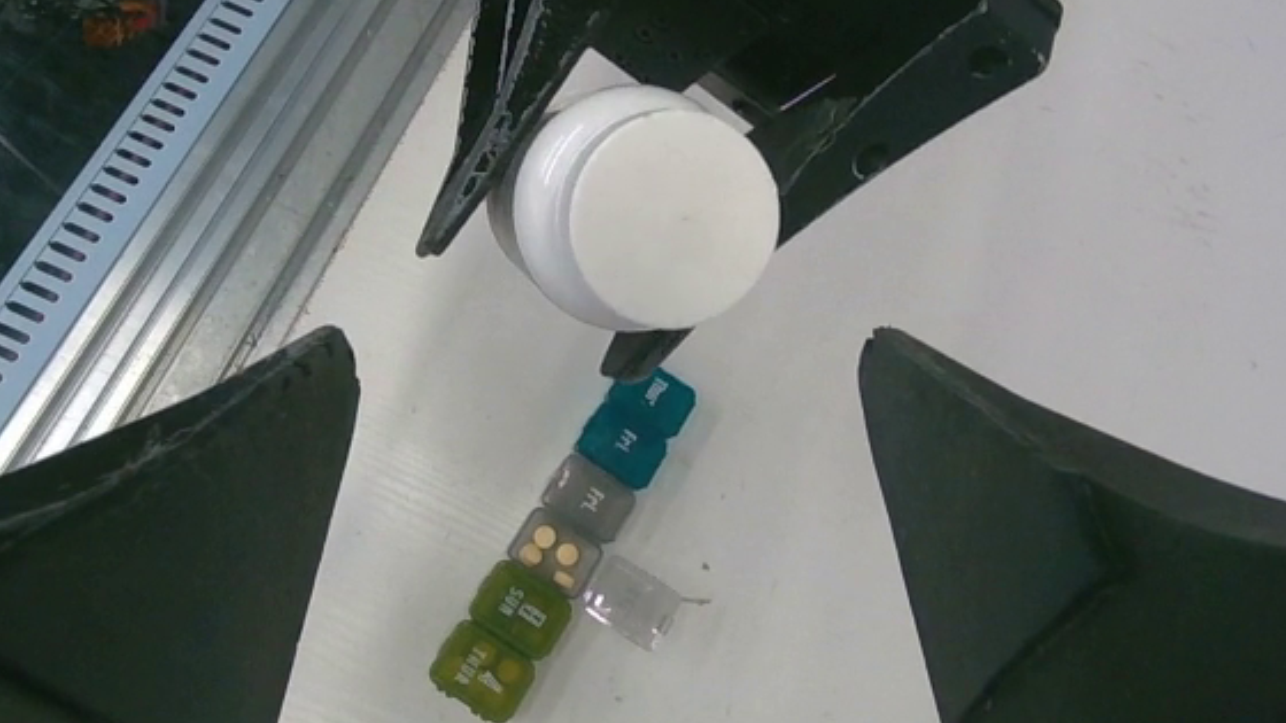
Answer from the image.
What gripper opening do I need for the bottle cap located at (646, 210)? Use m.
roughly 0.050 meters

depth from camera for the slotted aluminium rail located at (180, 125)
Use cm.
Looks like 45.5 centimeters.

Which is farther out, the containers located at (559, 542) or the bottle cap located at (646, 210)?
The containers, I'd say.

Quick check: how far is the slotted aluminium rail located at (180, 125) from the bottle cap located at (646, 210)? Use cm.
Estimated: 38.2 centimeters.

